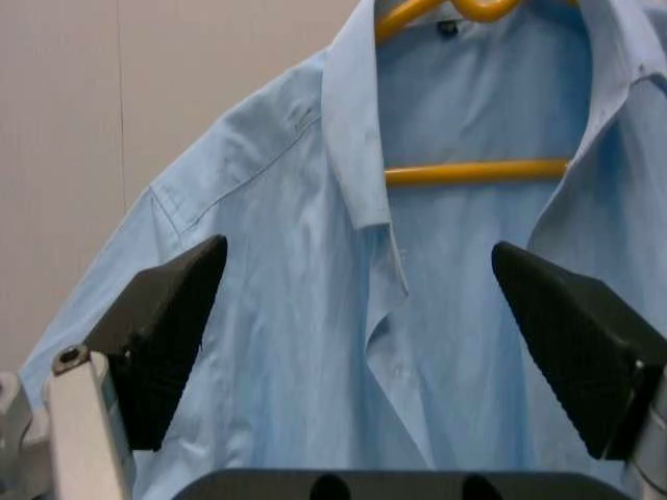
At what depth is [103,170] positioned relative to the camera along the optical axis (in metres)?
0.44

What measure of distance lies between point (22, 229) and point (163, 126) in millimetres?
192

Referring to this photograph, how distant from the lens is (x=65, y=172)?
414 millimetres

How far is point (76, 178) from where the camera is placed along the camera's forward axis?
1.382 feet

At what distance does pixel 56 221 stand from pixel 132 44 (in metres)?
0.21

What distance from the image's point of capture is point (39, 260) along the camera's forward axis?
0.39m

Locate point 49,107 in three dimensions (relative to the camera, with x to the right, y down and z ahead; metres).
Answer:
(-0.346, -0.133, 0.410)

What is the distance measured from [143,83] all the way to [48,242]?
0.20 metres

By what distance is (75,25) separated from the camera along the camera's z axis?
0.43 m

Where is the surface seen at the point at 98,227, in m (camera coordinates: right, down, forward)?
(-0.299, -0.023, 0.430)

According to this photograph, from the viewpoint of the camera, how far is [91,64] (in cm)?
43.8

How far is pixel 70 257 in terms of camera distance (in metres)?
0.41

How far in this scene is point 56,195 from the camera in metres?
0.41

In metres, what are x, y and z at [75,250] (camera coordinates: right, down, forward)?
(-0.316, -0.001, 0.414)

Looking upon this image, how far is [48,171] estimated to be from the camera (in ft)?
1.33
